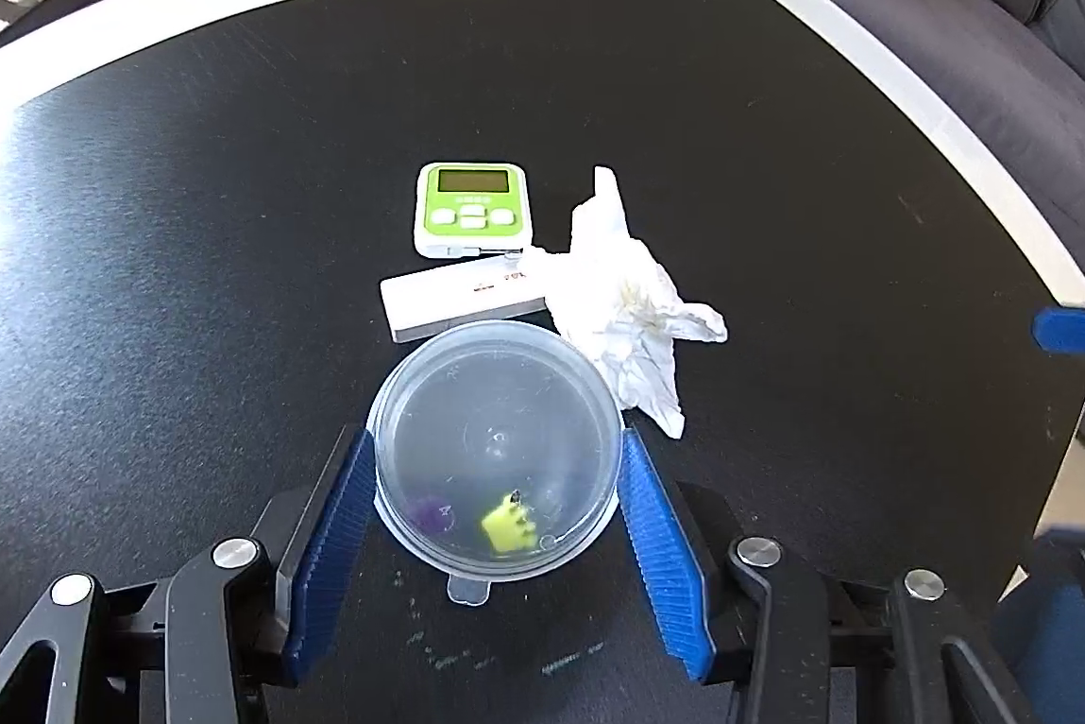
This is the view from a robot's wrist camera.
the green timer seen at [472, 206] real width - 4.0 centimetres
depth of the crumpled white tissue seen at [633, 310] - 17.0 centimetres
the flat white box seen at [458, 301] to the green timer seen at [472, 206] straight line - 3.7 centimetres
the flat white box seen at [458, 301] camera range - 18.4 centimetres
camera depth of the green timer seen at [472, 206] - 20.1 centimetres
